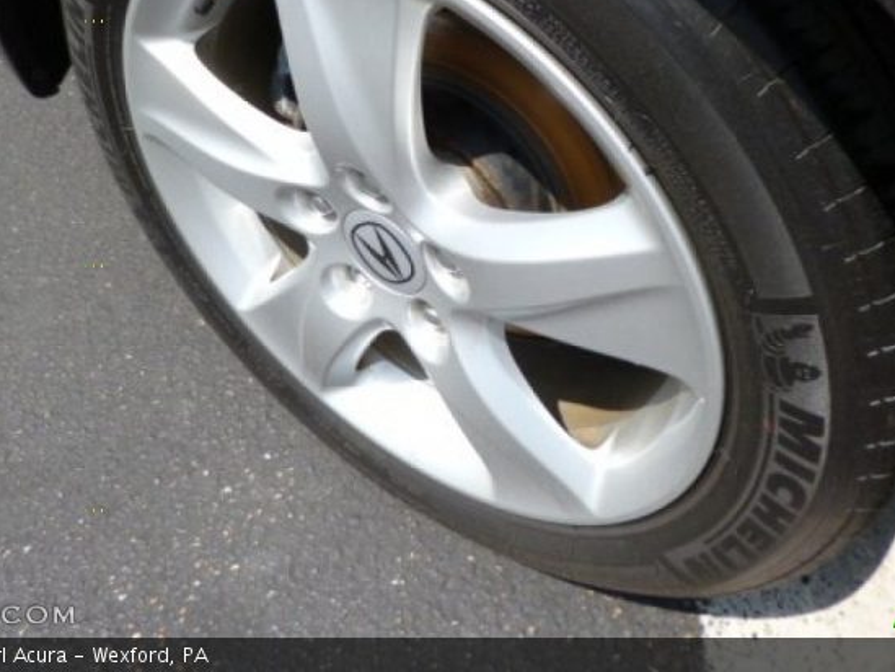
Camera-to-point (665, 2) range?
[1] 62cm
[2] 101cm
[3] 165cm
2
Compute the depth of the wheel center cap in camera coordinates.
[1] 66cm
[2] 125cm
2
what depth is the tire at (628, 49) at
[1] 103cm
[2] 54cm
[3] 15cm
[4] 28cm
1
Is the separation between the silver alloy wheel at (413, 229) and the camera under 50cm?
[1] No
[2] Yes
1
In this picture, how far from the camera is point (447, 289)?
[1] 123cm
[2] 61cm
1
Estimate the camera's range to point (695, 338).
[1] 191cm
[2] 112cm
2
